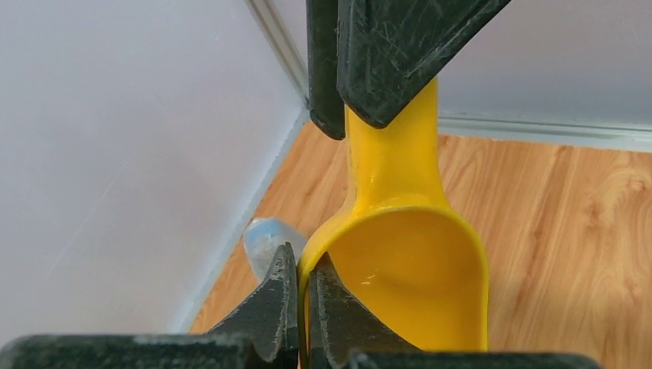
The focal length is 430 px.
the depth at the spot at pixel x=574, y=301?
It's 49.2 cm away.
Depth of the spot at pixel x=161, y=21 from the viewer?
Somewhere near 60.1 cm.
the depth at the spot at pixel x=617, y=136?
About 61.7 cm from the camera.
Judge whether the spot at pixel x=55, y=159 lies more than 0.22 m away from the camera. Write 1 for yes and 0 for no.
1
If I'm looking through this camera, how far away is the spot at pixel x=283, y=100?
84.3 cm from the camera.
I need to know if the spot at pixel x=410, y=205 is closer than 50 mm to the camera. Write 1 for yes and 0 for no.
0
